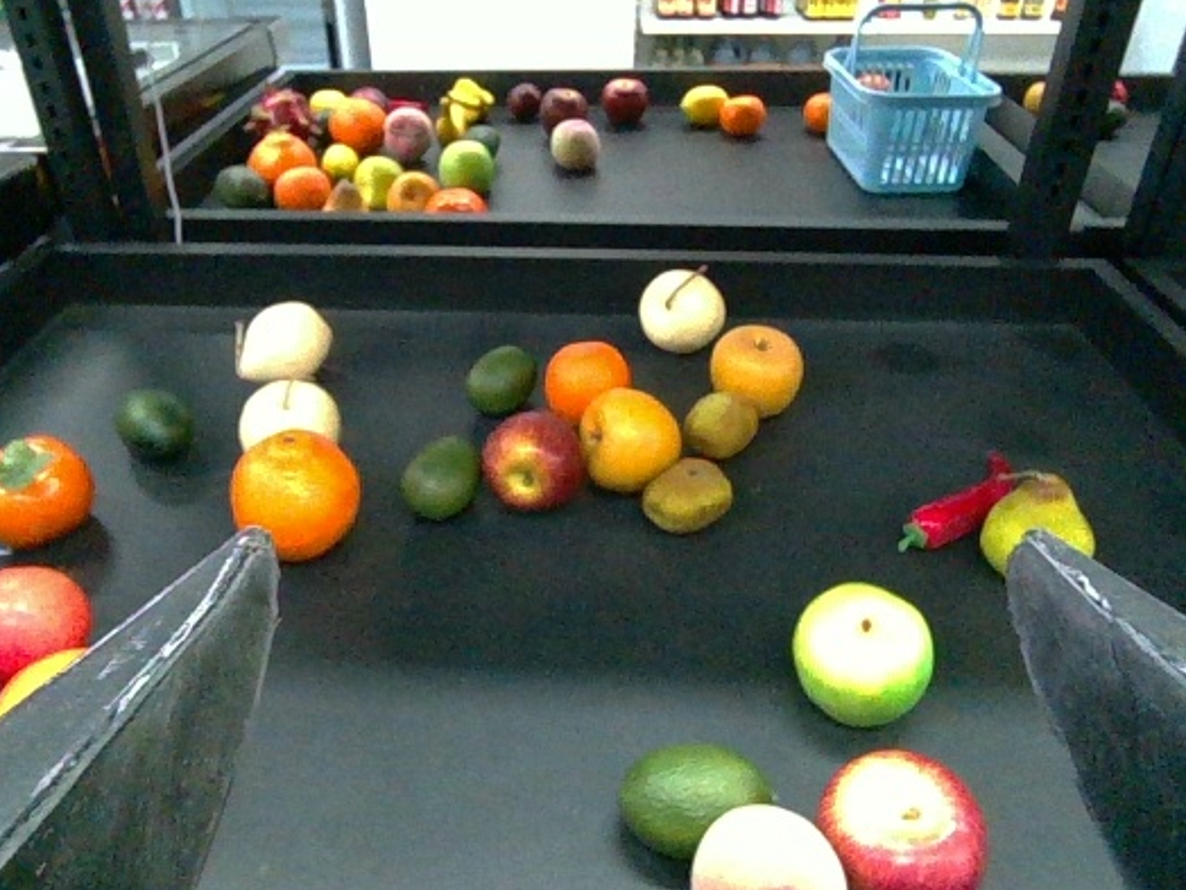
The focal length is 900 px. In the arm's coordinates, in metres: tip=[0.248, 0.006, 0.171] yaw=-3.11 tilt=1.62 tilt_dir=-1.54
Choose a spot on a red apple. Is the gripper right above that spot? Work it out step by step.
Red apple: at (901, 829)
Going straight down, the gripper lands: below the image
Error right in the image ≈ 0.149 m
Error up in the image ≈ 0.205 m
Image right, in the arm's axes = (cos(yaw), sin(yaw)) = (cos(-3.11), sin(-3.11)) = (-1.000, -0.032)
Image up, in the arm's axes = (-sin(yaw), cos(yaw)) = (0.032, -1.000)
Move = error right × image right + error up × image up = 0.149 × (-1.000, -0.032) + 0.205 × (0.032, -1.000) = (-0.142, -0.210) m
Goal = tip + move = (0.248, 0.006) + (-0.142, -0.210) = (0.106, -0.204) m
Distance to move = √((-0.142)² + (-0.210)²) = 0.254 m
Lined up (within 0.02 m)? 0.254 ≥ 0.02, so no
